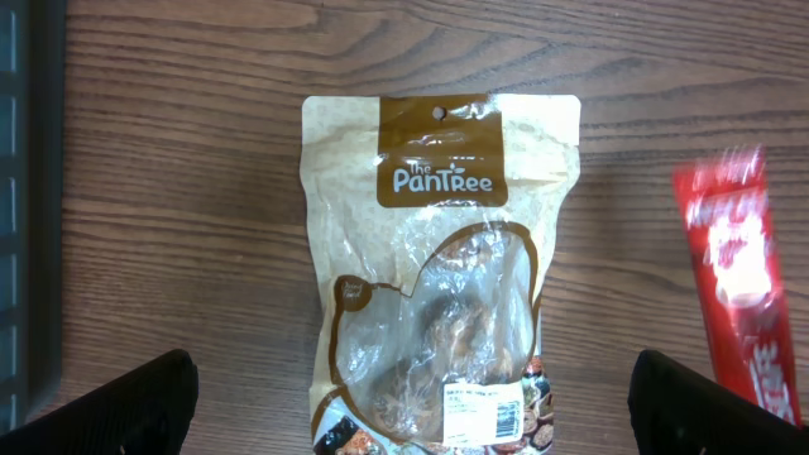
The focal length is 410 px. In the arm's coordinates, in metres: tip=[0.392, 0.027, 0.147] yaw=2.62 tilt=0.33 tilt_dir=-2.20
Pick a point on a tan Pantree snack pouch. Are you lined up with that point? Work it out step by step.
Tan Pantree snack pouch: at (439, 175)
Spot straight below the gripper: (395, 259)
Error right in the picture ≈ 0.023 m
Error up in the picture ≈ 0.046 m
Picture right, in the arm's axes = (cos(yaw), sin(yaw)) = (cos(2.62), sin(2.62)) = (-0.867, 0.498)
Picture up, in the arm's axes = (-sin(yaw), cos(yaw)) = (-0.498, -0.867)
Move = error right × picture right + error up × picture up = 0.023 × (-0.867, 0.498) + 0.046 × (-0.498, -0.867) = (-0.043, -0.028) m
Goal = tip + move = (0.392, 0.027) + (-0.043, -0.028) = (0.349, -0.001) m
Length of the move = √((-0.043)² + (-0.028)²) = 0.051 m
Lined up (within 0.02 m)? 0.051 ≥ 0.02, so no
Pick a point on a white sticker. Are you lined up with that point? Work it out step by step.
White sticker: at (484, 411)
Spot straight below the gripper: (395, 259)
Error right in the picture ≈ 0.052 m
Error up in the picture ≈ -0.089 m
Picture right, in the arm's axes = (cos(yaw), sin(yaw)) = (cos(2.62), sin(2.62)) = (-0.867, 0.498)
Picture up, in the arm's axes = (-sin(yaw), cos(yaw)) = (-0.498, -0.867)
Move = error right × picture right + error up × picture up = 0.052 × (-0.867, 0.498) + (-0.089) × (-0.498, -0.867) = (-0.001, 0.103) m
Goal = tip + move = (0.392, 0.027) + (-0.001, 0.103) = (0.391, 0.130) m
Length of the move = √((-0.001)² + 0.103²) = 0.103 m
Lined up (within 0.02 m)? 0.103 ≥ 0.02, so no
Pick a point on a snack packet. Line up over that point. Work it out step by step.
Snack packet: at (721, 185)
Spot straight below the gripper: (395, 259)
Error right in the picture ≈ 0.132 m
Error up in the picture ≈ 0.043 m
Picture right, in the arm's axes = (cos(yaw), sin(yaw)) = (cos(2.62), sin(2.62)) = (-0.867, 0.498)
Picture up, in the arm's axes = (-sin(yaw), cos(yaw)) = (-0.498, -0.867)
Move = error right × picture right + error up × picture up = 0.132 × (-0.867, 0.498) + 0.043 × (-0.498, -0.867) = (-0.136, 0.028) m
Goal = tip + move = (0.392, 0.027) + (-0.136, 0.028) = (0.256, 0.055) m
Length of the move = √((-0.136)² + 0.028²) = 0.139 m
Lined up already (within 0.02 m)? 0.139 ≥ 0.02, so no
